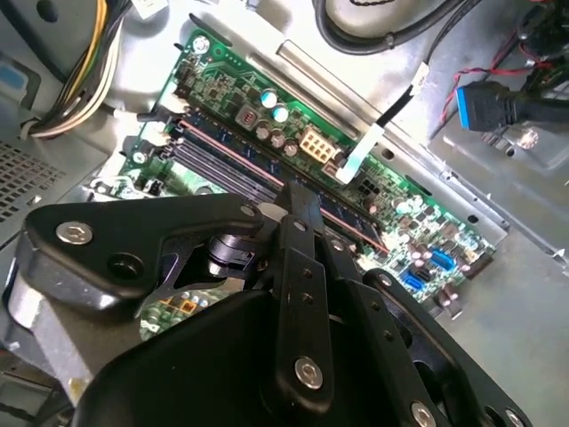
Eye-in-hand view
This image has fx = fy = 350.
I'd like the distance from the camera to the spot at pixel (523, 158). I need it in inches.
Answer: 6.1in
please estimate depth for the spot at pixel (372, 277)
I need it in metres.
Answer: 0.114m
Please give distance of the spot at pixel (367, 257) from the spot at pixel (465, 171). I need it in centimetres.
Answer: 8.1cm
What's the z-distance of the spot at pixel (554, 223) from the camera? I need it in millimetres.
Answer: 131mm
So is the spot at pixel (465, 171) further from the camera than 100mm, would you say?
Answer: yes
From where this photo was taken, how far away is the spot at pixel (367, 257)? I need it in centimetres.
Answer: 23.2cm
